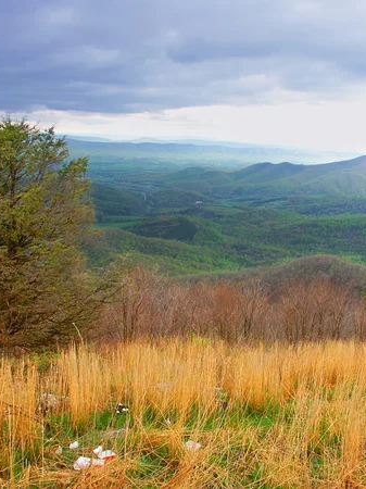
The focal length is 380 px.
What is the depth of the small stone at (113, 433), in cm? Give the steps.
Endpoints: (103, 435), (126, 431)
True size ≈ 19.5 cm
Size in the image = √((126 - 103)² + (435 - 431)²) = 23 px
Distance from the camera = focal length × true size / size in the image = 380 × 19.5 / 23 = 322.2 cm
